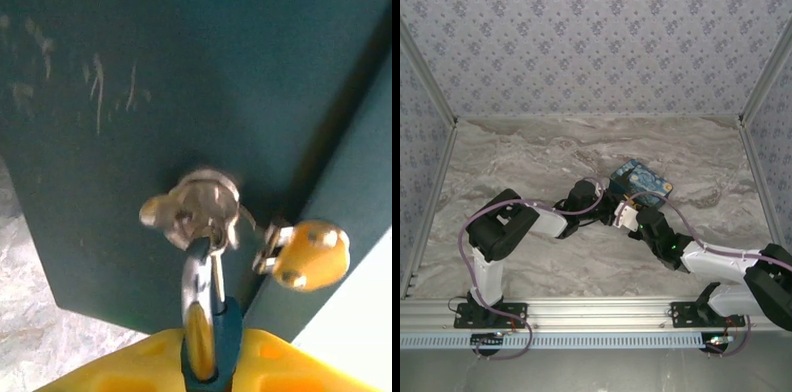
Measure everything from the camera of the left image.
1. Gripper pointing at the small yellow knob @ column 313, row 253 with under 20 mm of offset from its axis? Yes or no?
no
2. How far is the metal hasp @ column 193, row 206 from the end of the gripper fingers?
1.4 in
